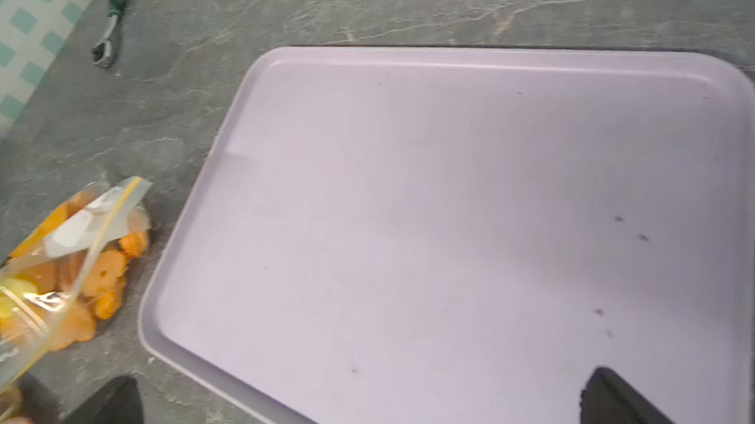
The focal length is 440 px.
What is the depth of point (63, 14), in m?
0.744
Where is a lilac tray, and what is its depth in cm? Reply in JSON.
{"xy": [485, 221], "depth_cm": 28.5}
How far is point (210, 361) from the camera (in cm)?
32.6
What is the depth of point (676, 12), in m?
0.294
